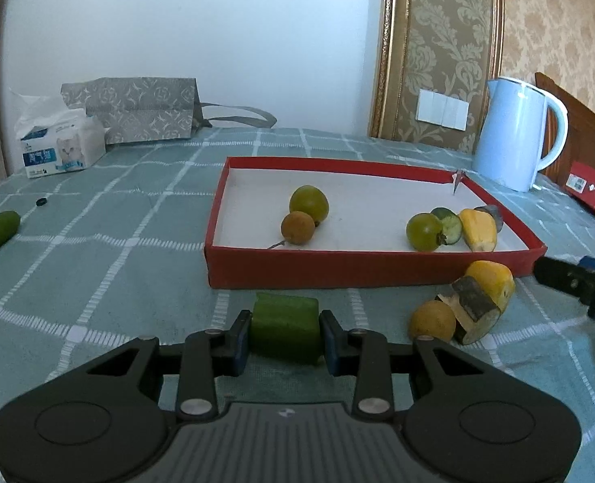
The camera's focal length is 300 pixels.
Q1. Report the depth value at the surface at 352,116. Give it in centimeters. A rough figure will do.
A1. 80 cm

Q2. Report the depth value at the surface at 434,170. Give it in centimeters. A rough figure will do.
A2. 38 cm

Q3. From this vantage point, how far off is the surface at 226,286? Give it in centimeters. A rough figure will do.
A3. 20 cm

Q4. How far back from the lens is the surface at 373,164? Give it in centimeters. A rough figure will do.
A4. 36 cm

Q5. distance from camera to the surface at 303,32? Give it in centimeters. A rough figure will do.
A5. 67 cm

